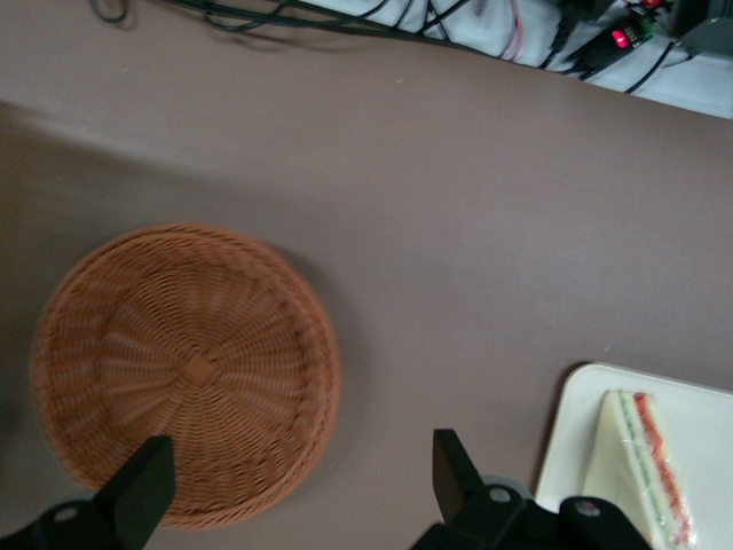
Where along the depth axis is the sandwich at 641,464, counting from the camera, in inches? Approx. 16.0 inches
Where along the depth axis is the tray at 567,440, counting from the camera, in inches? Approx. 18.9 inches
Where along the depth axis is the surface at 452,340, counting from the camera, in inches? Approx. 18.7 inches
